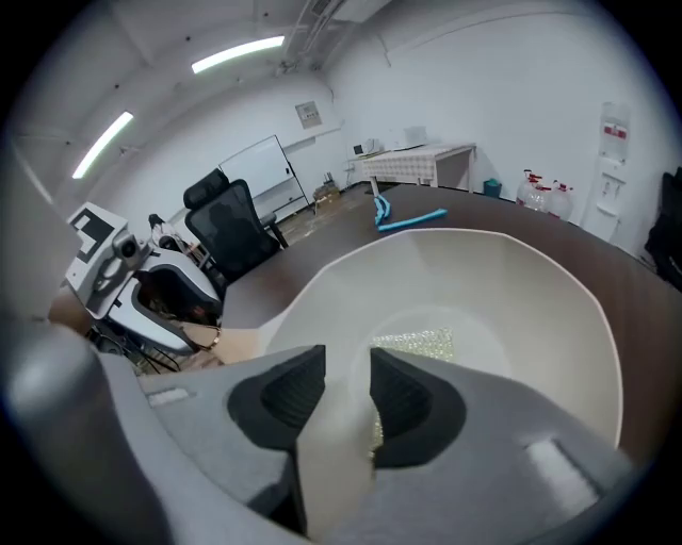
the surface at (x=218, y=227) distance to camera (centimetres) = 97
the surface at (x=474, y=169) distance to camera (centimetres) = 156
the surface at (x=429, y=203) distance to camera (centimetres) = 44
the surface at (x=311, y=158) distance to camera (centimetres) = 326
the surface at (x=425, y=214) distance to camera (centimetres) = 41
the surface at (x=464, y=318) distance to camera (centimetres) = 18
